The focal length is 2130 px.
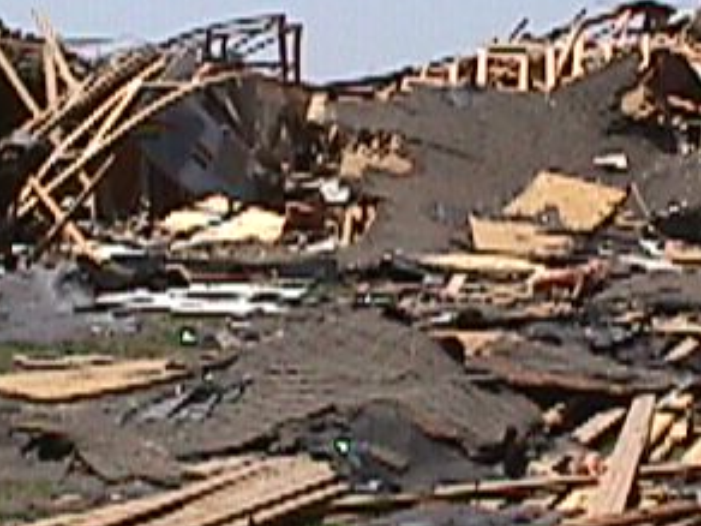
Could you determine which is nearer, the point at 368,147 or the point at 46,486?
the point at 46,486

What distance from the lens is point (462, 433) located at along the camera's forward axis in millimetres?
10846

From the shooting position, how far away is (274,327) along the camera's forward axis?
16.1 m

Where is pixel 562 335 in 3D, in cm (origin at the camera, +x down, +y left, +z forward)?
(50, -147, 1471)

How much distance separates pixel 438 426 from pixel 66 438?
1.92m

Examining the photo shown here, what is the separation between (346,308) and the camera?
16.7 metres

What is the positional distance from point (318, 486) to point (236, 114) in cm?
1993

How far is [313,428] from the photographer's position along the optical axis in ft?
36.1

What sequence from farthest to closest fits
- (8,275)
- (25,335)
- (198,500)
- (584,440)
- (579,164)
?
(579,164), (8,275), (25,335), (584,440), (198,500)

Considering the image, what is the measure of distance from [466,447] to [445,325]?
4724 millimetres

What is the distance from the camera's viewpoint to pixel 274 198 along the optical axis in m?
28.1

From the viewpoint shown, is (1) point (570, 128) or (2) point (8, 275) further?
(1) point (570, 128)

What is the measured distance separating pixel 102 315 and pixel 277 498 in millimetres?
8164

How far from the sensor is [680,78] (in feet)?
92.3

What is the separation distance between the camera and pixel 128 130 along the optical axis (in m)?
26.0

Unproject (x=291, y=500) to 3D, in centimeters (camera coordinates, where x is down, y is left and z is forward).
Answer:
(106, 26, 954)

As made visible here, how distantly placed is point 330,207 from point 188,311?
8.84 m

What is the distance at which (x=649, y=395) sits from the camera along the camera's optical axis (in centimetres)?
1192

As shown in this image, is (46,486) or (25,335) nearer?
(46,486)

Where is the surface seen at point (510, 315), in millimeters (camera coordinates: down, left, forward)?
(399, -1204, 16030)

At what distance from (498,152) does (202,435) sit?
1572cm

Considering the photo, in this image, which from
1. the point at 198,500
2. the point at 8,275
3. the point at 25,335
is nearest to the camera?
the point at 198,500

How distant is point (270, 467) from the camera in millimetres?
10267
